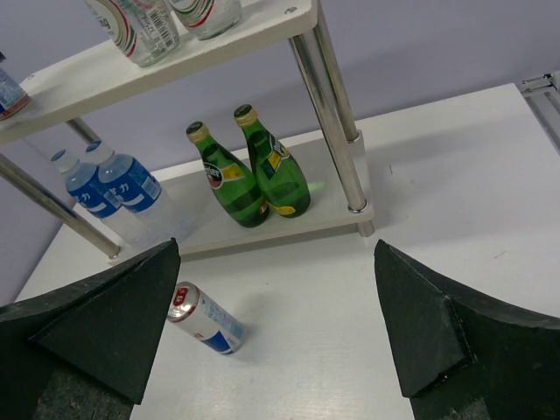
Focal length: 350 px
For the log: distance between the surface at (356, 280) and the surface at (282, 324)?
The real-world distance between the surface at (356, 280) and the surface at (282, 324) is approximately 12.6cm.
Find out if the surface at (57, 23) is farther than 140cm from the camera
nope
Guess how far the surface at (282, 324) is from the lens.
From the viewpoint of this photo, the surface at (282, 324) is 50.2cm away.
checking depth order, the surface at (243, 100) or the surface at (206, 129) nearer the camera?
Between the surface at (243, 100) and the surface at (206, 129), the one that comes first in depth is the surface at (206, 129).
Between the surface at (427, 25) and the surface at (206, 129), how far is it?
Between the surface at (206, 129) and the surface at (427, 25), the distance is 43.8cm.
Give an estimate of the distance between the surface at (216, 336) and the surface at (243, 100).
A straight line from the surface at (216, 336) to the surface at (243, 100) would be 49.2cm long.
